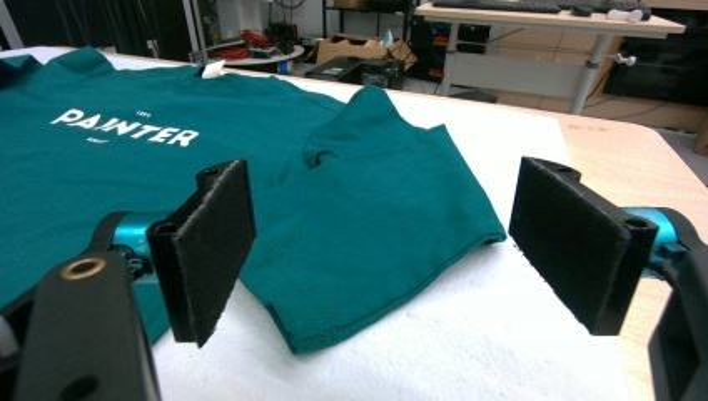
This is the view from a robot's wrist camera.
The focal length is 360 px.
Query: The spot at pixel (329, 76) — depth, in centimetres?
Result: 160.0 centimetres
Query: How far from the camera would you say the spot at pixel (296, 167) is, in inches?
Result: 10.2 inches
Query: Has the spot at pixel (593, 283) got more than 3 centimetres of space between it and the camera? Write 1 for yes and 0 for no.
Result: 1
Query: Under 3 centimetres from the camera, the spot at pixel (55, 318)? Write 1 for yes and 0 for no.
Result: 0
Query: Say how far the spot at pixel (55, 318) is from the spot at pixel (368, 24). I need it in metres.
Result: 3.210 metres
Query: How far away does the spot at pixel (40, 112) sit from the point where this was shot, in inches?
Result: 13.0 inches
